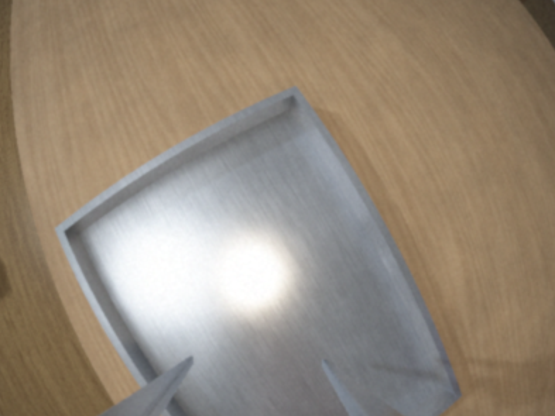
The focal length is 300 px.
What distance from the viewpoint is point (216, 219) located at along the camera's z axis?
9.19 inches

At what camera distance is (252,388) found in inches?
8.32

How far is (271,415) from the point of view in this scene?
0.683 ft

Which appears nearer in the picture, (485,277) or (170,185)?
(170,185)

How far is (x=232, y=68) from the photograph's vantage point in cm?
26.3

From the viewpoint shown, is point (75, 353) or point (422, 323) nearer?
point (422, 323)

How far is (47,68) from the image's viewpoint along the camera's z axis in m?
0.247

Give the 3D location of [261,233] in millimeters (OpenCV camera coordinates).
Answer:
(-12, 20, 235)

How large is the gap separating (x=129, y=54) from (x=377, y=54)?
25.8 cm

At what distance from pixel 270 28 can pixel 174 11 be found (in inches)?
4.28

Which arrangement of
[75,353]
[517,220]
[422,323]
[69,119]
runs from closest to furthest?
1. [422,323]
2. [69,119]
3. [517,220]
4. [75,353]

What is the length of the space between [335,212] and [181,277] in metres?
0.135

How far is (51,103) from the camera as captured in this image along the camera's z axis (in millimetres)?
240

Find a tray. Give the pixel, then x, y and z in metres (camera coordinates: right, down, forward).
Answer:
(259, 291), at (-0.014, 0.065, 0.227)

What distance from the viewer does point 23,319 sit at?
864 millimetres

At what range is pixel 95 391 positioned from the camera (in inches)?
33.57

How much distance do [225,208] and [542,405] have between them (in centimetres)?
50.8

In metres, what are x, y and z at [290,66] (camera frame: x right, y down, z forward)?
(0.013, -0.138, 0.270)
